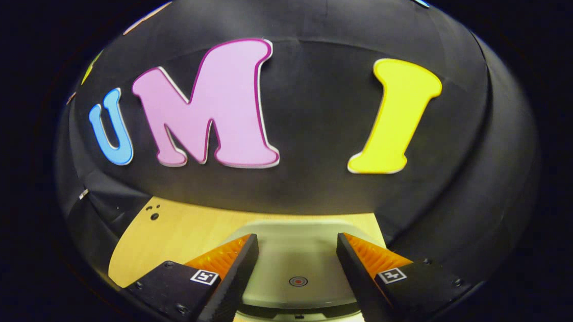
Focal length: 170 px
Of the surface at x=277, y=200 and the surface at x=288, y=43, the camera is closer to the surface at x=288, y=43.
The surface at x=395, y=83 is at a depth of 209 millimetres.
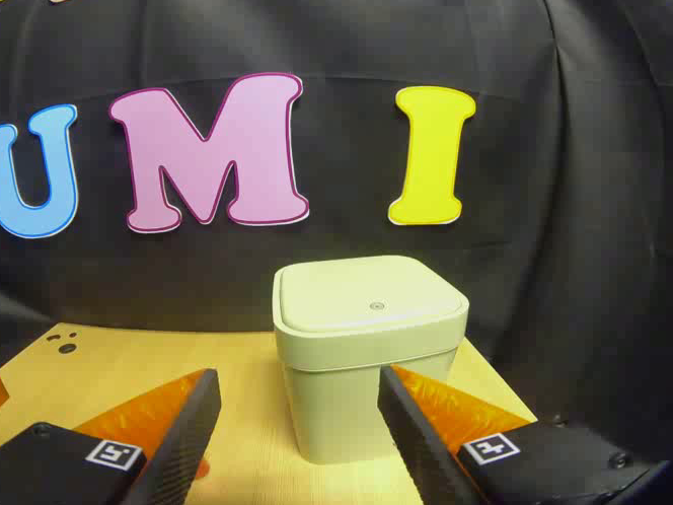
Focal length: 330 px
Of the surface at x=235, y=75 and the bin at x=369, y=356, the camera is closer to the bin at x=369, y=356.
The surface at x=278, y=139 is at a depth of 515 millimetres.
